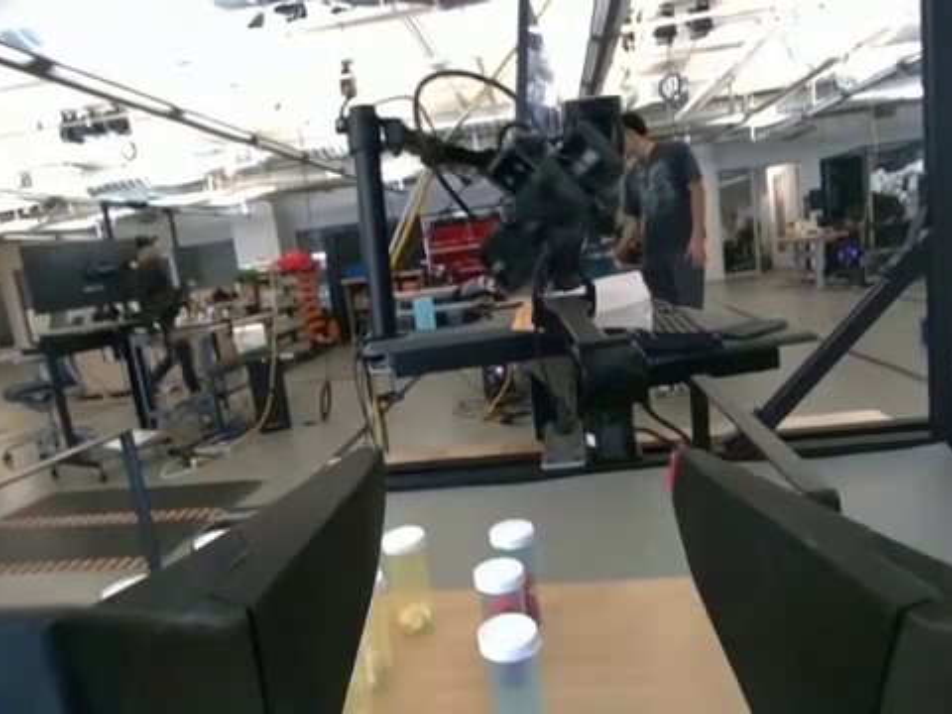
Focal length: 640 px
Compute the lateral displacement of the yellowish bottle at <403, 544> from the center of the fingertips.
[A] left: 51 millimeters
[B] right: 51 millimeters
A

Gripper vs the white cap at <510, 641> in the camera picture: move up or move down to point straight at it?
[A] up
[B] down
B

Using the camera on the wrist, should the hand be nudged up or down to point right at the yellowish bottle at <403, 544>?
[A] up
[B] down
B

How far in front of the tool tip does the yellowish bottle at <403, 544> sit along the gripper's axis, ignoring sideways offset?
[A] 338 millimeters
[B] 530 millimeters
[C] 215 millimeters
[D] 830 millimeters
C

